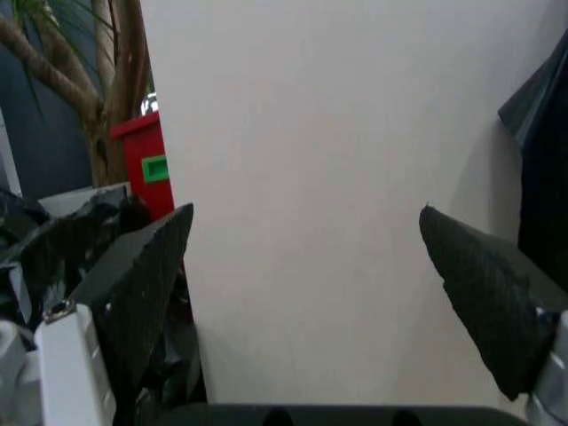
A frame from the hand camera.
distance camera the surface at (x=67, y=171)
(Unit: m)
=> 0.919 m
I need to know which of the surface at (x=311, y=98) and the surface at (x=59, y=131) is farther from the camera.
=> The surface at (x=59, y=131)
Tell me how far into the scene the surface at (x=337, y=87) sits, measured from the camera. (Unit: m)
=> 0.406 m
How far away from the viewer does the surface at (x=471, y=116) sit in m?
=> 0.391 m
depth from camera for the surface at (x=183, y=196)
(Unit: m)
=> 0.454 m
Less than 0.7 m from the camera: is that where the surface at (x=534, y=77) is?
=> Yes
Not the pixel distance, the real one: how far is the surface at (x=67, y=171) from the surface at (x=534, y=77) in m?
=> 1.155 m
